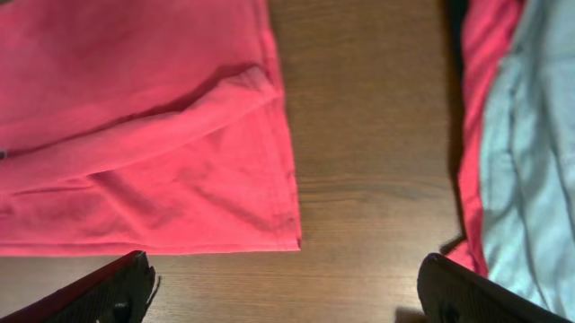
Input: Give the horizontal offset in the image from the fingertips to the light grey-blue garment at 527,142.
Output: 17.7 centimetres right
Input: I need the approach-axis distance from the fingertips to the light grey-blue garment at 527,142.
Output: 12.8 centimetres
